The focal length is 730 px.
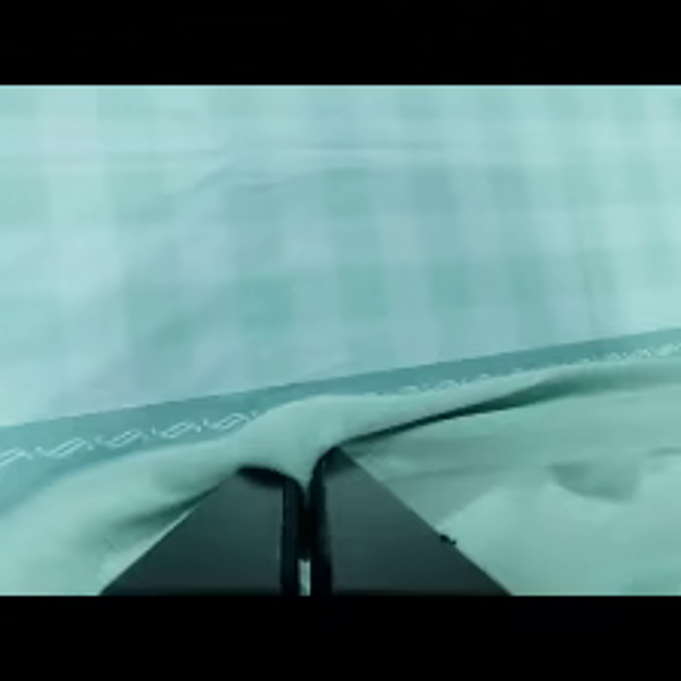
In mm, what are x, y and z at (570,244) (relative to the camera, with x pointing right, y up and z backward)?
(213, 91, -615)

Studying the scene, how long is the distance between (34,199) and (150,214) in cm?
7.3

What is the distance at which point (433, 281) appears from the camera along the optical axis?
0.56 m

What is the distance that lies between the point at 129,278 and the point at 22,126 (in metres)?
0.12

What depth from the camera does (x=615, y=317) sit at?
2.017ft

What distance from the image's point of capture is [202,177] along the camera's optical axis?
1.664 feet

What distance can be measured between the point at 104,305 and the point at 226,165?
133 mm

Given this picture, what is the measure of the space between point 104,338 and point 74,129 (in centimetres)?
14.6

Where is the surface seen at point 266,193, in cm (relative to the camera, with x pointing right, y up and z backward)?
(-3.7, 11.4, -52.3)

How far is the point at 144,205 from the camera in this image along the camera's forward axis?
0.49 meters

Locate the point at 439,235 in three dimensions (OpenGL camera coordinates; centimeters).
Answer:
(9.5, 9.1, -56.9)

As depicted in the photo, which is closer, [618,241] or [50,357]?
[50,357]

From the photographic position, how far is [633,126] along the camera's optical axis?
2.196 feet

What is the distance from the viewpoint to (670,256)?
652 millimetres

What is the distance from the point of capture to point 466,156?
59.3cm

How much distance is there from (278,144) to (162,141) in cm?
8.4

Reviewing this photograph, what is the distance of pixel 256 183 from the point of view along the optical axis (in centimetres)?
52.1

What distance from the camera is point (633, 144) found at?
666mm

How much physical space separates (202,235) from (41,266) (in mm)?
106
